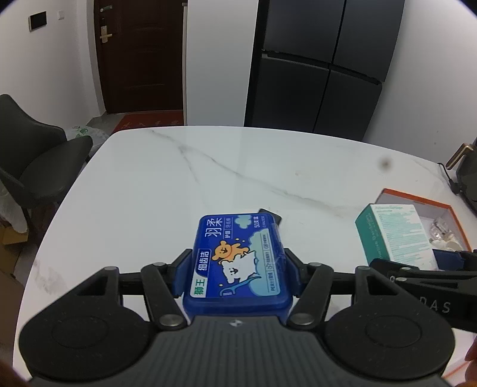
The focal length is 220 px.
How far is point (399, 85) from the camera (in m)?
0.952
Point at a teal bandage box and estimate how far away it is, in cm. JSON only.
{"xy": [391, 231], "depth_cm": 15.8}
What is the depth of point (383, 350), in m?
0.040
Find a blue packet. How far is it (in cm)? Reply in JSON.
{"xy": [237, 262], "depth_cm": 12.6}
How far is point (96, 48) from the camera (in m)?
1.393
